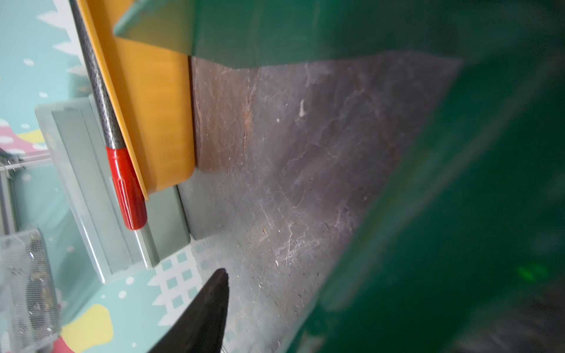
Where along the depth axis is point (x=268, y=161), counting from the camera?
~0.130 meters

Find the depth of point (x=286, y=222).
~0.130 meters

Where along the depth axis is point (x=178, y=86), counting from the camera?
~0.193 meters

Find the depth of point (x=181, y=327).
~0.062 meters

